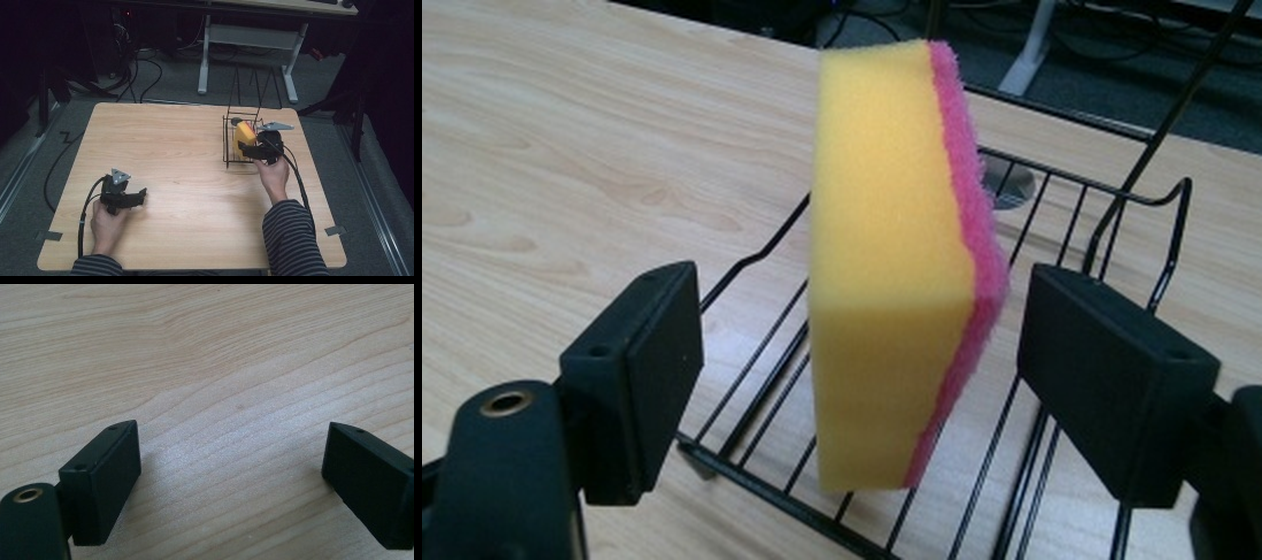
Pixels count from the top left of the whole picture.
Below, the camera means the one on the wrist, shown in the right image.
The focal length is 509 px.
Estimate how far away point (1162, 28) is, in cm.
158.6
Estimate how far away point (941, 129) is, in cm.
9.4
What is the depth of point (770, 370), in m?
0.225
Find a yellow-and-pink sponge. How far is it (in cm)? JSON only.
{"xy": [899, 269], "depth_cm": 7.6}
